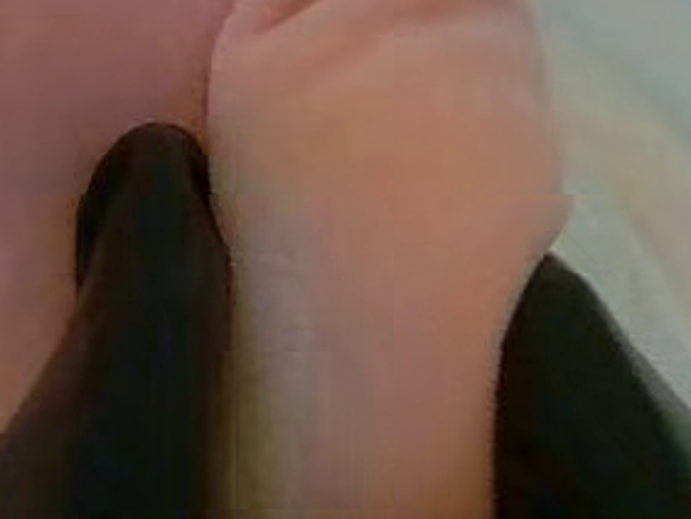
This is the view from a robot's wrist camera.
Operator: Which has more distance from the camera: the surface at <131, 65> or the surface at <650, 404>?
Robot: The surface at <131, 65>
Operator: The surface at <495, 367> and the surface at <94, 94>: which one is nearer to the camera?
Robot: The surface at <495, 367>
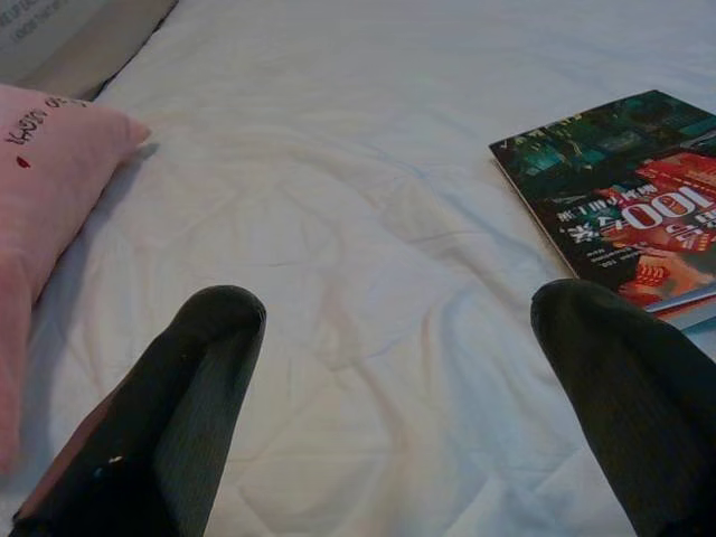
Operator: Which has more distance from the camera: the surface at <584, 331> or the surface at <112, 323>?
Robot: The surface at <112, 323>
Operator: The surface at <217, 243> and the surface at <226, 350>: which one is nearer to the camera?
Robot: The surface at <226, 350>
